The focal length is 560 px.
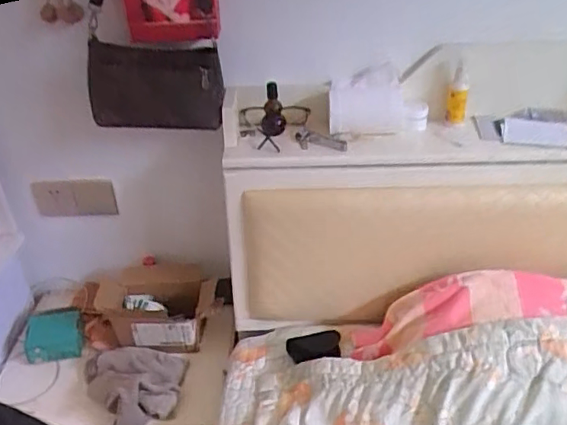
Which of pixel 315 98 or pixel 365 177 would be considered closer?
pixel 365 177

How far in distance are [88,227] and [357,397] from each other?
0.724 meters

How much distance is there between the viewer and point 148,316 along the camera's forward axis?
44.49 inches

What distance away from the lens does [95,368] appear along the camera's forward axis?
43.61 inches

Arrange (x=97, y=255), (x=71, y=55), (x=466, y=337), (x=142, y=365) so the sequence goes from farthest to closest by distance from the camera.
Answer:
(x=97, y=255) → (x=142, y=365) → (x=71, y=55) → (x=466, y=337)

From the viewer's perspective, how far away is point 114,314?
112.0 centimetres

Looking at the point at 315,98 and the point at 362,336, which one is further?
the point at 315,98

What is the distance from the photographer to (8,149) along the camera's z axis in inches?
45.80

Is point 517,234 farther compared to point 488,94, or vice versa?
point 488,94

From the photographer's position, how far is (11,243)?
1.259m

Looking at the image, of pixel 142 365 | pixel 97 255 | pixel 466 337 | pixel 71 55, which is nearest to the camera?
pixel 466 337

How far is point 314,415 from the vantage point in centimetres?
88.4

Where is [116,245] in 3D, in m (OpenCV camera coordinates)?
(-0.384, 0.076, 1.279)

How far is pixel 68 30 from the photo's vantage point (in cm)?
94.0

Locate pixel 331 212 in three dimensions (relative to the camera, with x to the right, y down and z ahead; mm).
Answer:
(83, 1, 961)

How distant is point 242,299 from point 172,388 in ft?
0.695

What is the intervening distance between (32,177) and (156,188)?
0.276 m

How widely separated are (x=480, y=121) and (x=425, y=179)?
24.1 centimetres

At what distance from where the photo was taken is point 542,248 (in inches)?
38.99

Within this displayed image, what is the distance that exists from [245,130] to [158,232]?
343mm

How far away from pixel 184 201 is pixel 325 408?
0.513 meters

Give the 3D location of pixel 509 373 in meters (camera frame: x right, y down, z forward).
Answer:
(0.330, 0.236, 0.815)

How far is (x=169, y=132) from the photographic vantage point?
1.003 m
